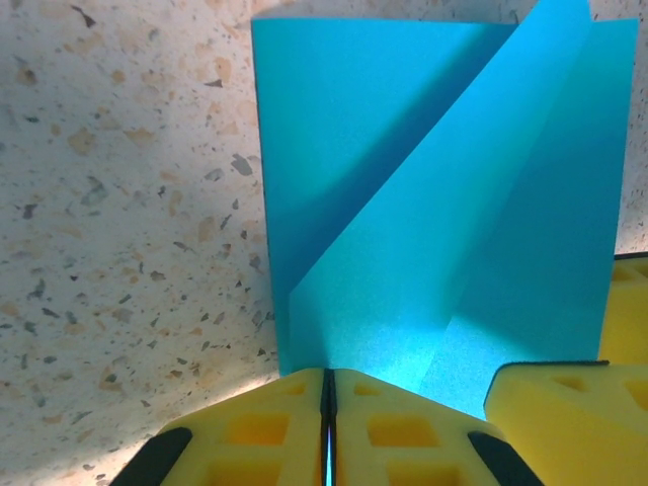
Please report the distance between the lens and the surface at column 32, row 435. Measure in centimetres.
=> It's 7.6 cm away.
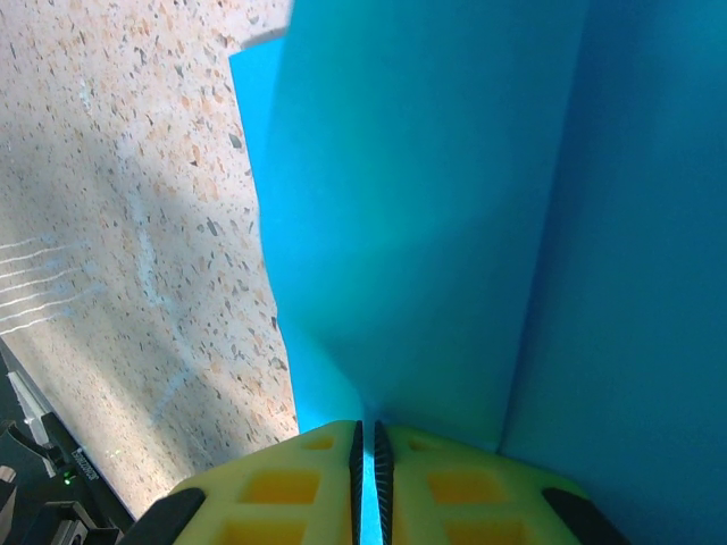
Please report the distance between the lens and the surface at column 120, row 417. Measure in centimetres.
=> It's 24.8 cm away.
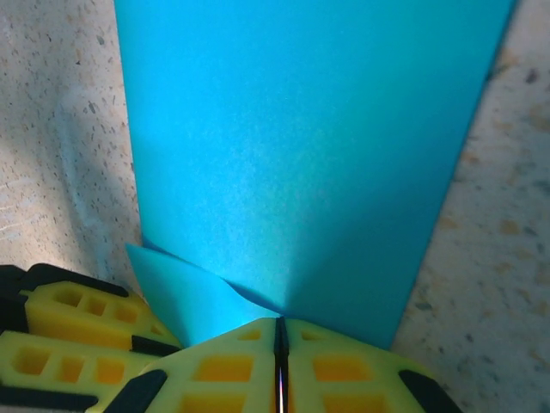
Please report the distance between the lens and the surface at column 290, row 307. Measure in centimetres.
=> It's 9.2 cm away.
